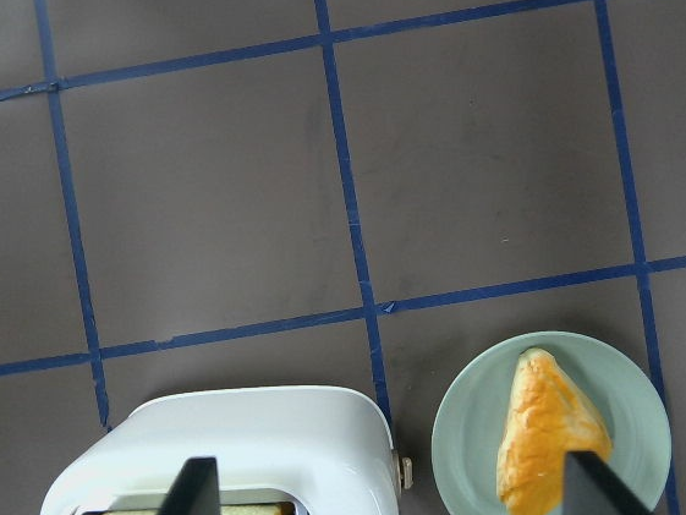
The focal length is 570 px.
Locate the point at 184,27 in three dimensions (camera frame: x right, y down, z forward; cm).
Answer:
(-13.8, -20.0, 49.2)

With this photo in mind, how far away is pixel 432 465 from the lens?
0.497 metres

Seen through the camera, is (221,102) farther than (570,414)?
Yes

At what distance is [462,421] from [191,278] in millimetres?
267

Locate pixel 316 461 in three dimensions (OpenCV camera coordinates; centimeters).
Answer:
(-1.6, 12.3, 34.1)

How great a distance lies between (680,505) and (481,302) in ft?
0.828

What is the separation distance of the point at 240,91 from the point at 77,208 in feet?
0.579

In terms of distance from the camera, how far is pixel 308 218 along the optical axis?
1.623ft

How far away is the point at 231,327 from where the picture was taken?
0.499 m

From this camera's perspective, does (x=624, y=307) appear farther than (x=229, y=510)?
Yes

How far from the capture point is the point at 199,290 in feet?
1.638

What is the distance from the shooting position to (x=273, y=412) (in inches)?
16.54

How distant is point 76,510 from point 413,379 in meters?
0.275

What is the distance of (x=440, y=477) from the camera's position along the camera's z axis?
0.472 metres

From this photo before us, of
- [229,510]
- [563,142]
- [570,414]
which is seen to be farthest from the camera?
[563,142]

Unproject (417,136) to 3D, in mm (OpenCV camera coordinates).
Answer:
(65, -105, 489)

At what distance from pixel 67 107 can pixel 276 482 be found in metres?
0.370

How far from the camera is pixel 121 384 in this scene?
50.3 centimetres

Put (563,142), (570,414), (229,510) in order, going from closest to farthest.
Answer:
(229,510) → (570,414) → (563,142)

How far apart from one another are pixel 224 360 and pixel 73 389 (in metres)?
0.137

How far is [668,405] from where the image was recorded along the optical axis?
49.0cm

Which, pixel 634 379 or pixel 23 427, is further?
pixel 23 427

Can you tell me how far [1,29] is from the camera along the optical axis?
49.6 cm
